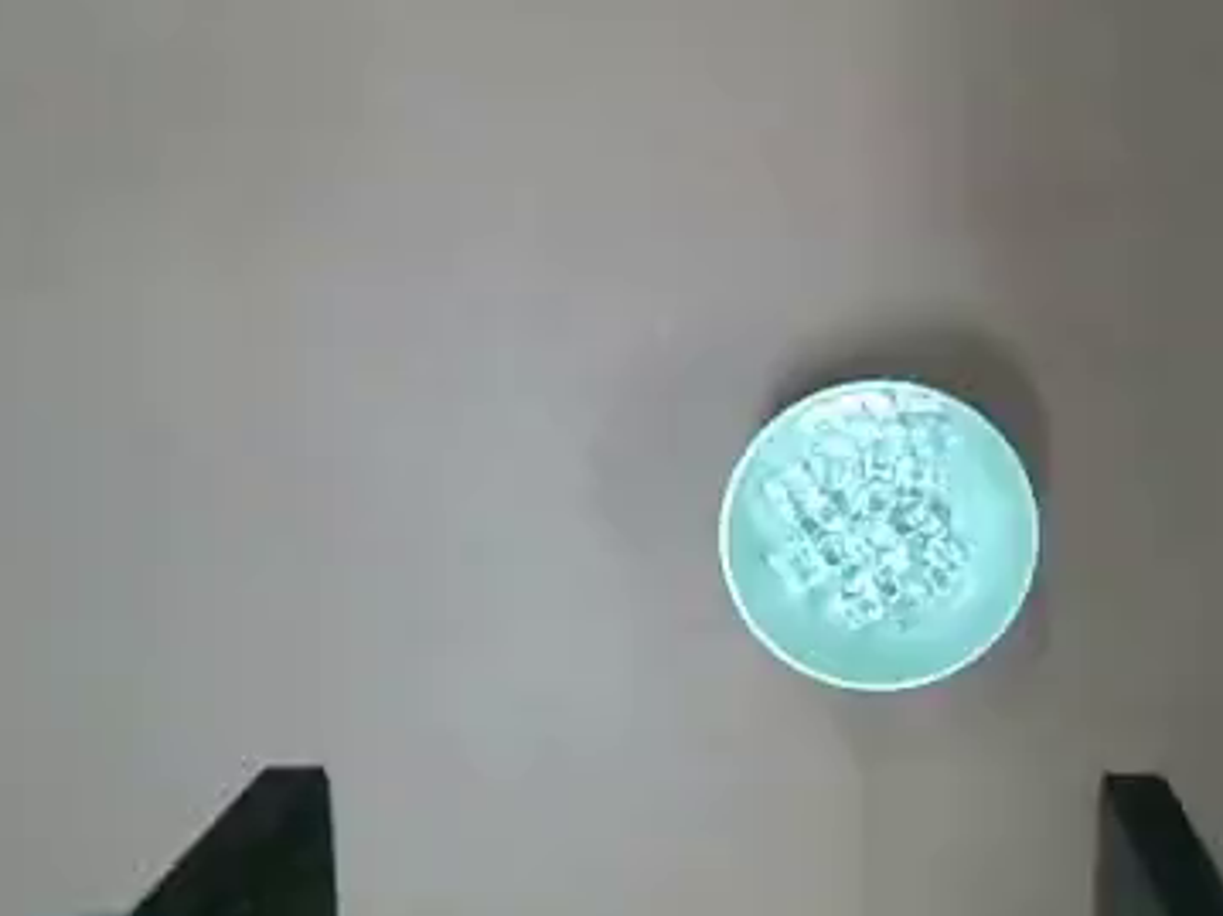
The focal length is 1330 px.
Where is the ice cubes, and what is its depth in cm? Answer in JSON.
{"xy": [867, 505], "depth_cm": 59.4}
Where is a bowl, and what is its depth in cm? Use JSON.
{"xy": [880, 594], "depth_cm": 59.8}
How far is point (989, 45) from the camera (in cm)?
58.5
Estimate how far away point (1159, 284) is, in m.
0.60
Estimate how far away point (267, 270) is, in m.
0.60
